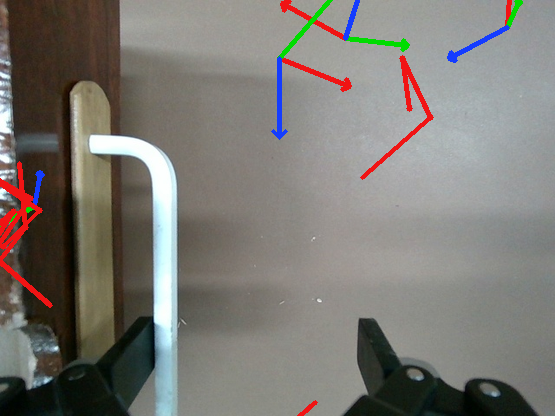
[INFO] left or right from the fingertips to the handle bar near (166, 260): Left.
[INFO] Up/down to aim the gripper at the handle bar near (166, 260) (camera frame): Up.
